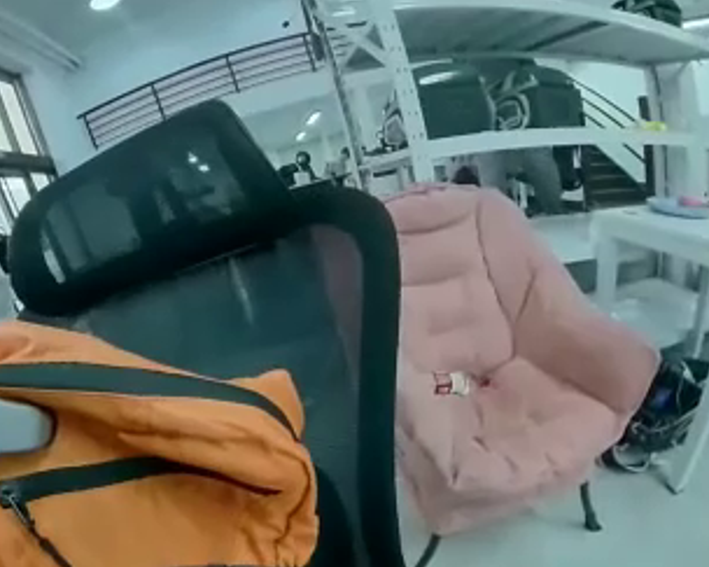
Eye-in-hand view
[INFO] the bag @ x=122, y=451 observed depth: 5.2 in.
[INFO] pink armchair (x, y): x=509, y=372
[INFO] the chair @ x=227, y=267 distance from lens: 15.5 in.
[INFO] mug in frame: False.
